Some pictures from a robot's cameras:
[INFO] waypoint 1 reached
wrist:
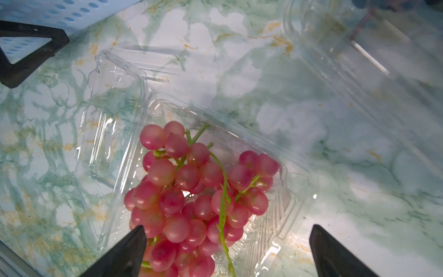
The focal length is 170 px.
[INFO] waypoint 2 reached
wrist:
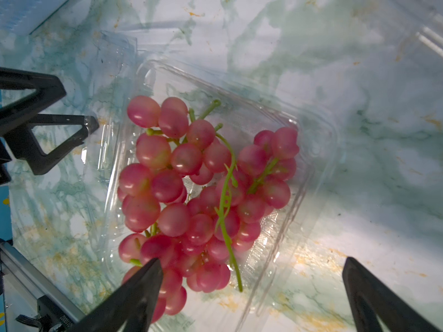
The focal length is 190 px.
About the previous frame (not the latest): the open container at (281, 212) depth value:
15 cm
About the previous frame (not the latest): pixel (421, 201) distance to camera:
12 cm
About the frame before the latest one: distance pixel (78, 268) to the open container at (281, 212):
32 cm
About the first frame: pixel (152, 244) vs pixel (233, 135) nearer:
Pixel (152, 244)
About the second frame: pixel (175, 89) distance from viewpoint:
18 cm
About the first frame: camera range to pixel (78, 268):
26 cm
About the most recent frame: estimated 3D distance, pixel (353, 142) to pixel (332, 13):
8 cm
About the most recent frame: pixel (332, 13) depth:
11 cm
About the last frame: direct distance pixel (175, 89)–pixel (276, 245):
16 cm
